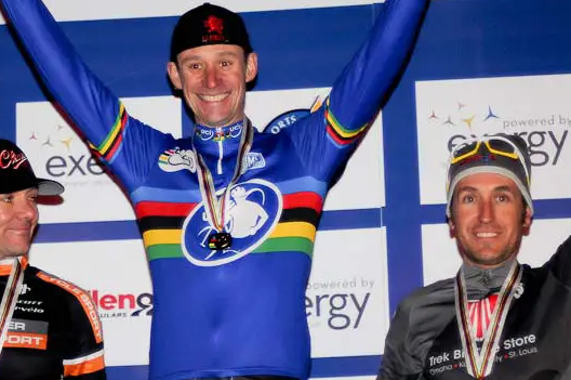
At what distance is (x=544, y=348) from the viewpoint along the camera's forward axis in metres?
3.01

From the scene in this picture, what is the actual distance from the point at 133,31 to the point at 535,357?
1871 millimetres

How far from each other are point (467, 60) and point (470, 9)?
19 centimetres

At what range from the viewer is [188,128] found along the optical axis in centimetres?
395

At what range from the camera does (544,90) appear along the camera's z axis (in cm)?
400

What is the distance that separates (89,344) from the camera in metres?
3.10

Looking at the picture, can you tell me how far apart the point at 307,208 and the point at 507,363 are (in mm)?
664

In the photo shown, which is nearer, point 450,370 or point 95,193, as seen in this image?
point 450,370

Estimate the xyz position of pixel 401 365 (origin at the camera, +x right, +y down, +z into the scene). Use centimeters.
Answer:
(32, 49, 320)

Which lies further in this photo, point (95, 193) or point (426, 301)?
point (95, 193)

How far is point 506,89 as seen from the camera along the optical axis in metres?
3.99

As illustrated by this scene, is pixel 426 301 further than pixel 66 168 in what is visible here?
No

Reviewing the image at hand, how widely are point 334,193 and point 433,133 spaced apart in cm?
40

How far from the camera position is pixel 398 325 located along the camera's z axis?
3252 millimetres

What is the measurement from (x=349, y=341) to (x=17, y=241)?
127 centimetres

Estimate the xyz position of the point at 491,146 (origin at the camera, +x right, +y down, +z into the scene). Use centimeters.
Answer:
(58, -12, 322)

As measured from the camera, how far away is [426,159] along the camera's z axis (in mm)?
3952

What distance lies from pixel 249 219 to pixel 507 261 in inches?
28.6

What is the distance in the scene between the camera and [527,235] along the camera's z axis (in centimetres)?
392

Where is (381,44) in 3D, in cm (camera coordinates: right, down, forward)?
(26, -39, 309)

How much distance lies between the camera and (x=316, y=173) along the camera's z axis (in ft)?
10.4
